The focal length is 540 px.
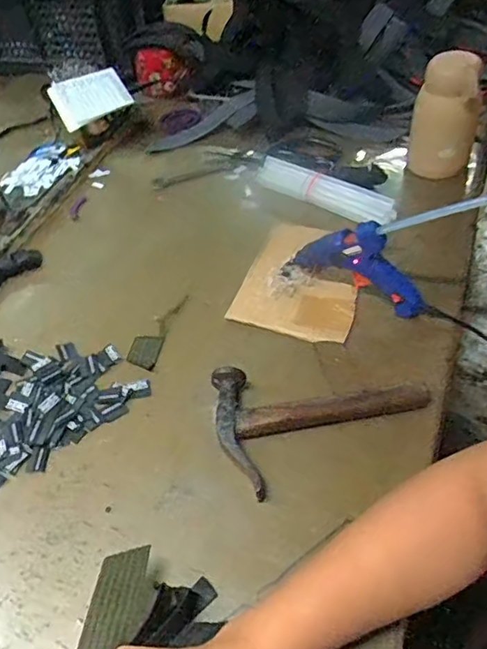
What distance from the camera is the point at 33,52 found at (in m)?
1.051

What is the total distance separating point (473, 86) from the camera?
65.0 centimetres

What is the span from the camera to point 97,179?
0.796 metres

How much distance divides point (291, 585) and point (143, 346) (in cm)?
29.6

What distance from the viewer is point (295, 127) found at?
32.24 inches

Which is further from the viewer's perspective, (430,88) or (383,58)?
(383,58)

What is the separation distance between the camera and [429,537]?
1.186ft

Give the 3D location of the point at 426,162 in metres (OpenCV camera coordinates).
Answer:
(0.234, -0.207, 0.720)

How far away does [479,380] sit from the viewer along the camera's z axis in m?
0.718

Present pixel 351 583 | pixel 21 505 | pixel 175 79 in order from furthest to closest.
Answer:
pixel 175 79 → pixel 21 505 → pixel 351 583

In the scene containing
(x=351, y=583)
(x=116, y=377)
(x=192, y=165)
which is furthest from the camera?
(x=192, y=165)

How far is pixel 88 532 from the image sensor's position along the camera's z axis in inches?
17.30

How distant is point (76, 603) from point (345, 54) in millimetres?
950

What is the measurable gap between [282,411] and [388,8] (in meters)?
0.669

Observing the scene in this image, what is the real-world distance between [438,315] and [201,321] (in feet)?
0.798

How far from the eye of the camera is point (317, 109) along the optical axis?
82.6 cm

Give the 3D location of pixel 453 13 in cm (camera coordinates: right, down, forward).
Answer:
(31.7, -47.2, 85.8)

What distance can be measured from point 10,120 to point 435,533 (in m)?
1.133

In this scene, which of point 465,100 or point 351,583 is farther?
point 465,100

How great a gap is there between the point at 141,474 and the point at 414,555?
0.233m

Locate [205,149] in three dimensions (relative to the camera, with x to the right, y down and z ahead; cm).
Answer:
(-5.9, -26.7, 83.7)

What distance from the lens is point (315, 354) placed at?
551mm

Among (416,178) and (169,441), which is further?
(416,178)
